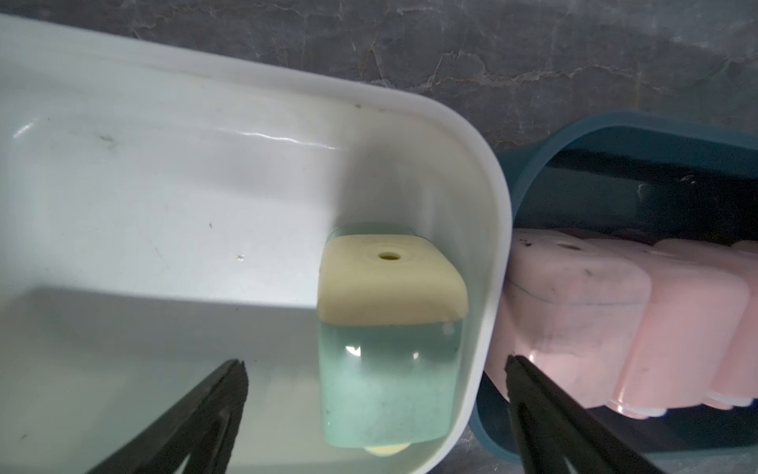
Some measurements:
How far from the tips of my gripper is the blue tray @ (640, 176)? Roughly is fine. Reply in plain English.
223 mm from the fingertips.
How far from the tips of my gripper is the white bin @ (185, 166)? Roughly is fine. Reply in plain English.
140 mm from the fingertips.
